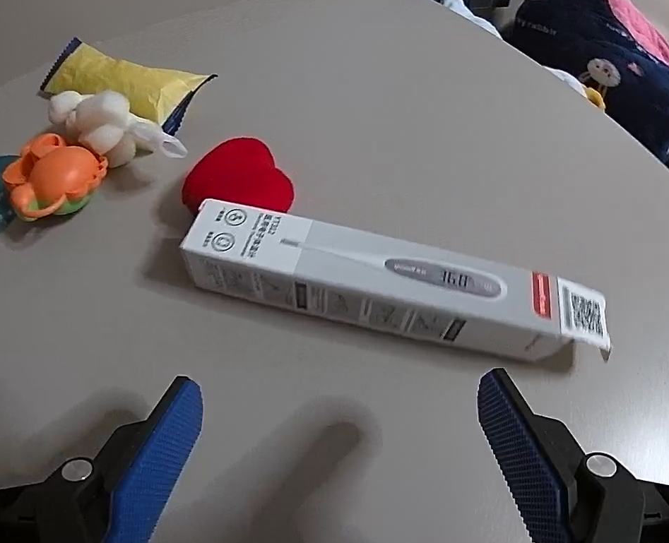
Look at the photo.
What's the range from the camera to pixel [271, 517]? -> Looks like 4.9 inches.
Find the distance between pixel [541, 307] and the camera. -> Pixel [541, 307] sits about 5.6 inches away.
Depth reading at the white plush toy @ [98, 123]? -> The camera is 7.2 inches from the white plush toy @ [98, 123].
Which one is less deep in the scene, the red heart cushion @ [239, 180] or the crumpled yellow wrapper @ [126, 81]? -> The red heart cushion, I think.
I want to know how far the grey table @ [409, 88] is from the camera. -> Roughly 10.4 inches from the viewpoint.
